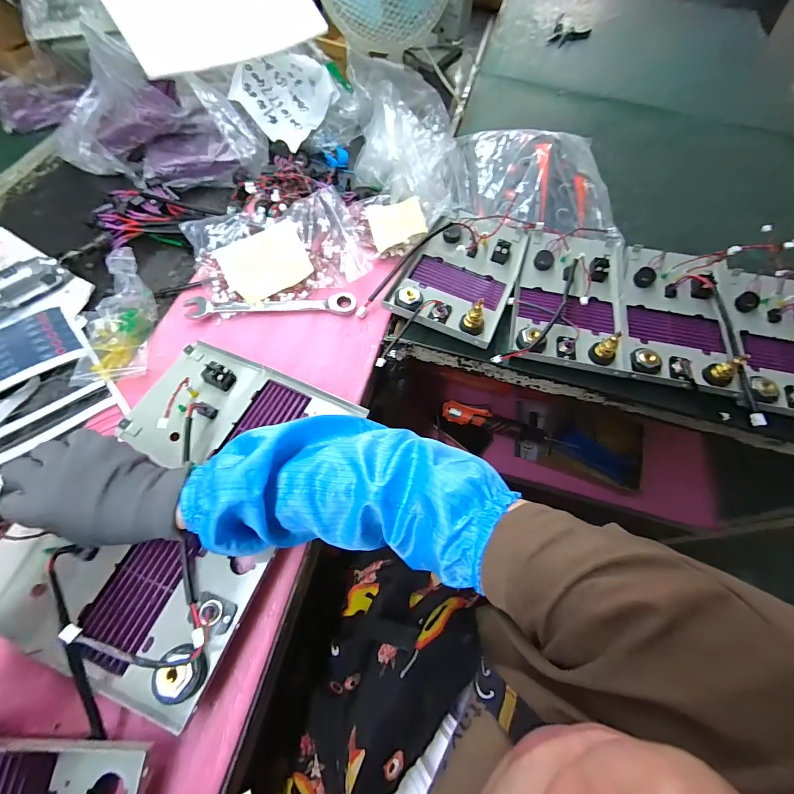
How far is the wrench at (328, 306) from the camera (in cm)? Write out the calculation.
Opposite edges: (187, 308), (357, 302)
Physical span across the view ≈ 22.8 cm
Span in pixels = √((357 − 187)² + (308 − 302)²) = 170 px
Focal length ≈ 360 px
Depth = focal length × physical span / span in pixels = 360 × 22.8 / 170 = 48.3 cm
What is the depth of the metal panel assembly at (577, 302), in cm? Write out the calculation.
Opposite edges: (581, 233), (581, 369)
Physical span across the view ≈ 19.3 cm
Span in pixels = 369 − 233 = 136 px
Depth = focal length × physical span / span in pixels = 360 × 19.3 / 136 = 51.1 cm
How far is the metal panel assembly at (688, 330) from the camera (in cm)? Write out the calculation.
Opposite edges: (679, 253), (679, 385)
Physical span across the view ≈ 18.4 cm
Span in pixels = 385 − 253 = 132 px
Depth = focal length × physical span / span in pixels = 360 × 18.4 / 132 = 50.2 cm
